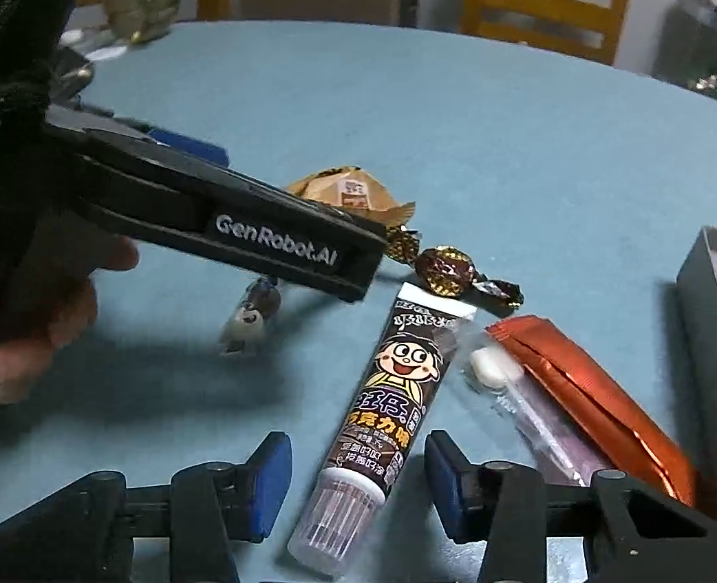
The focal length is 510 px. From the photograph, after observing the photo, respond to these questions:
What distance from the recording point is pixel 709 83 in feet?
3.491

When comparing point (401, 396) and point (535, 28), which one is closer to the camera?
point (401, 396)

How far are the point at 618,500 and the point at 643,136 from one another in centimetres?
41.8

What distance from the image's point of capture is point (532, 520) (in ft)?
0.238

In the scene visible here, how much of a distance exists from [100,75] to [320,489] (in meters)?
0.554

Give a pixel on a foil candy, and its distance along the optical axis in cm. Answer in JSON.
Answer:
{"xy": [446, 268], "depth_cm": 22.2}

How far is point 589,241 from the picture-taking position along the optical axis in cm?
26.9

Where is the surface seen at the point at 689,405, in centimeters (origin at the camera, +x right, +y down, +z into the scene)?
(14.3, 4.7, 18.5)

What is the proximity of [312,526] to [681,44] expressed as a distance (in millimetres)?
1523

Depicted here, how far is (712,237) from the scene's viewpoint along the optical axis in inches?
8.66

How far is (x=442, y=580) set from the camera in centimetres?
13.9

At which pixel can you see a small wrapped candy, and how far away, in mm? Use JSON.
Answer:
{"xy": [252, 317], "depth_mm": 208}

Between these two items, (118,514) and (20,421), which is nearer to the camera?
(118,514)

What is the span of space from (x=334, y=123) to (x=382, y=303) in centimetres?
19.6

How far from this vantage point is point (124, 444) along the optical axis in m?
0.172

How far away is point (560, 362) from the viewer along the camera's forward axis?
18.3cm

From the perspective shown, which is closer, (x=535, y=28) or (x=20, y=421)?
(x=20, y=421)

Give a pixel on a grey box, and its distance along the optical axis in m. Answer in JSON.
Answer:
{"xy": [714, 358], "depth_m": 0.175}

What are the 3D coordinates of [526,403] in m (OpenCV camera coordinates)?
(0.063, 0.041, 0.183)

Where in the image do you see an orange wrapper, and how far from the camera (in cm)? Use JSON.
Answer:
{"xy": [597, 399], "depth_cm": 16.9}

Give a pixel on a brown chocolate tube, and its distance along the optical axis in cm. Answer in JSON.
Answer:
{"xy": [377, 420], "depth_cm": 16.1}

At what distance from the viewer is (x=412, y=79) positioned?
44.9 cm
